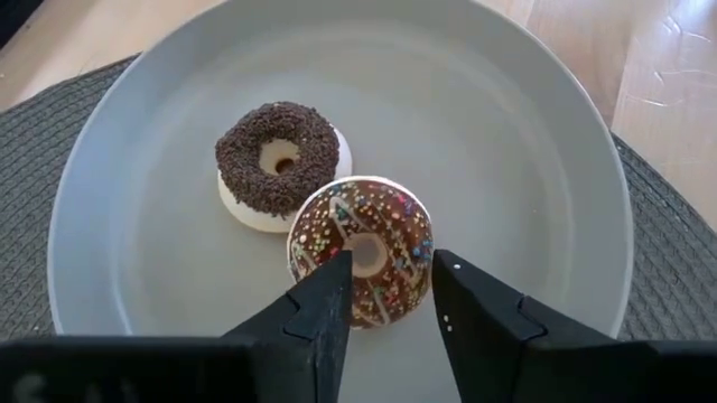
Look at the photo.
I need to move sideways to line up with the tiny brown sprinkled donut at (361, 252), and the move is 1.0cm to the left.
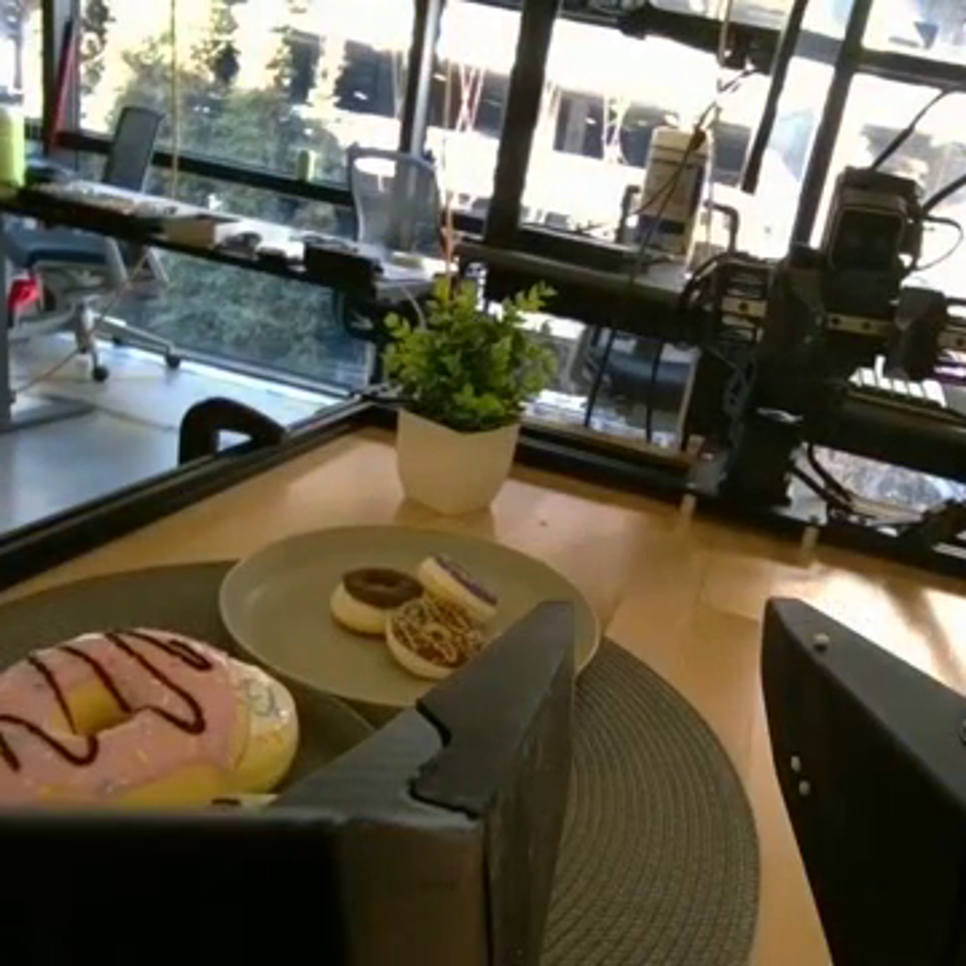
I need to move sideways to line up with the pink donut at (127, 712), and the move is 15.0cm to the left.
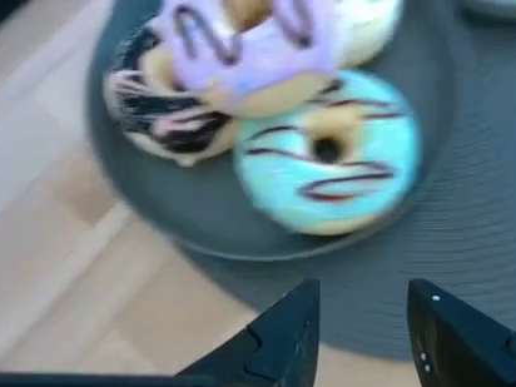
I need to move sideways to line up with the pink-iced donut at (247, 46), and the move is 3.6cm to the left.
